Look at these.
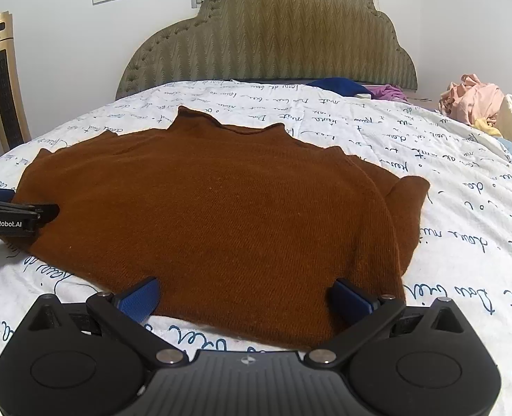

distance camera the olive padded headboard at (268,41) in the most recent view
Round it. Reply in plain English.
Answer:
The olive padded headboard at (268,41) in the most recent view appears at a camera distance of 110 cm.
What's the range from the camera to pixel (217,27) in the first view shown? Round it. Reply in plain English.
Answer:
The picture puts pixel (217,27) in the first view shown at a depth of 96 cm.
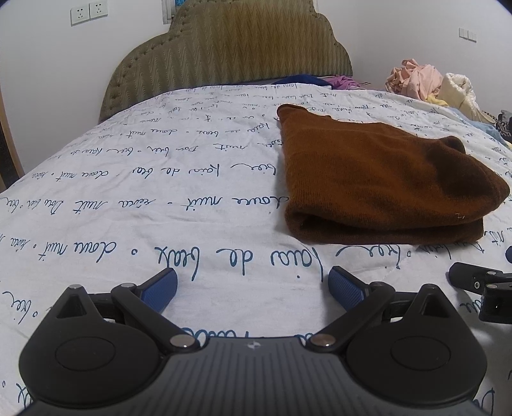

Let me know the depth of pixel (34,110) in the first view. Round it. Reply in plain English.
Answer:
From where the picture was taken, pixel (34,110) in the first view is about 78 cm away.
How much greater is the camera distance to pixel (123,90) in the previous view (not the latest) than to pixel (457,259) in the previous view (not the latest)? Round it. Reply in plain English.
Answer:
Depth-wise, pixel (123,90) in the previous view (not the latest) exceeds pixel (457,259) in the previous view (not the latest) by 78 cm.
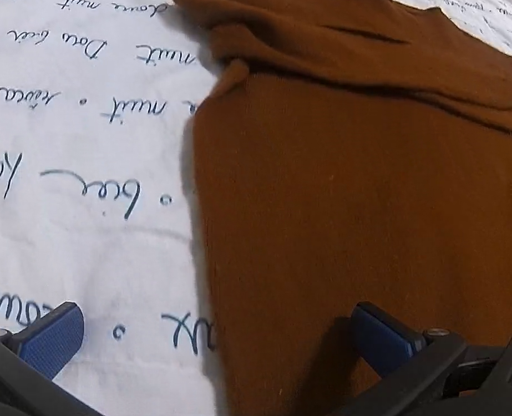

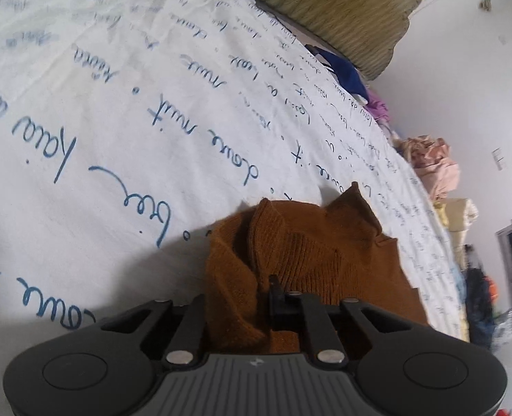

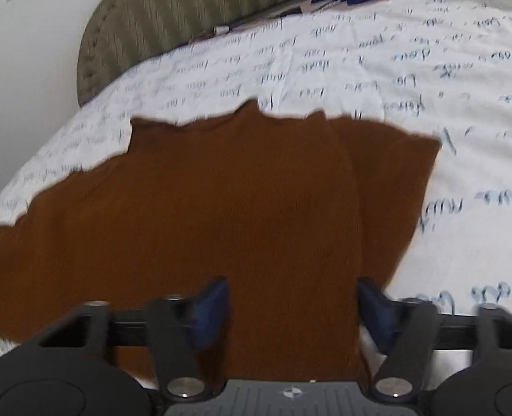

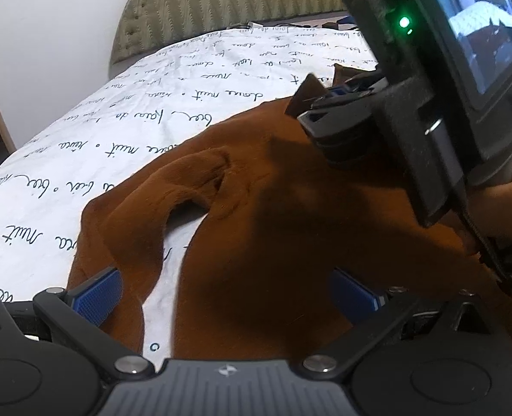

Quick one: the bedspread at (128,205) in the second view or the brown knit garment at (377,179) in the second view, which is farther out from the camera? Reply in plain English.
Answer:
Between the brown knit garment at (377,179) in the second view and the bedspread at (128,205) in the second view, the greater distance from the camera belongs to the bedspread.
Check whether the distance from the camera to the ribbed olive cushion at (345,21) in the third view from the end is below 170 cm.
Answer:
Yep.
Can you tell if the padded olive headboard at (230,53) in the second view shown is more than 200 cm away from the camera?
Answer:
Nope.
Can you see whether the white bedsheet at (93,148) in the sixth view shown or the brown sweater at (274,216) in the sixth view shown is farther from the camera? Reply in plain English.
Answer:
Between the white bedsheet at (93,148) in the sixth view shown and the brown sweater at (274,216) in the sixth view shown, the more distant from the lens is the white bedsheet.
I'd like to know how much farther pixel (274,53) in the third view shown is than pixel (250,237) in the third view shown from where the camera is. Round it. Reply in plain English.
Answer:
Relative to pixel (250,237) in the third view shown, pixel (274,53) in the third view shown is further back by 9 cm.
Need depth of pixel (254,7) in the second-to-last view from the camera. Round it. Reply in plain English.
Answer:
Seen from the camera, pixel (254,7) in the second-to-last view lies at a depth of 115 cm.
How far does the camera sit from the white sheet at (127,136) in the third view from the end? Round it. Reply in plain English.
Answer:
The white sheet at (127,136) in the third view from the end sits 13 cm from the camera.
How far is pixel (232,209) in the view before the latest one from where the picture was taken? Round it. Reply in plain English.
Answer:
The z-distance from the camera to pixel (232,209) in the view before the latest one is 25 cm.
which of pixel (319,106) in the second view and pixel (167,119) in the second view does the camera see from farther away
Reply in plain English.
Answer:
Between pixel (319,106) in the second view and pixel (167,119) in the second view, the one lying at greater depth is pixel (319,106) in the second view.
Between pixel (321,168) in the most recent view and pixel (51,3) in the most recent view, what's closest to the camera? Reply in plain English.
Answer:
Of pixel (321,168) in the most recent view and pixel (51,3) in the most recent view, the camera is closer to pixel (321,168) in the most recent view.
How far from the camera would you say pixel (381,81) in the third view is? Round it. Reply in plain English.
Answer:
The picture puts pixel (381,81) in the third view at a depth of 28 cm.
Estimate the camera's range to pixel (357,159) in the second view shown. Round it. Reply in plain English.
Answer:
Pixel (357,159) in the second view shown lies at roughly 20 cm from the camera.
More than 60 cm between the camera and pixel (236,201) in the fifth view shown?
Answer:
Nope.
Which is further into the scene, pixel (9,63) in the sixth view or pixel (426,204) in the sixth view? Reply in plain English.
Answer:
Depth comparison of pixel (9,63) in the sixth view and pixel (426,204) in the sixth view: the farther is pixel (9,63) in the sixth view.
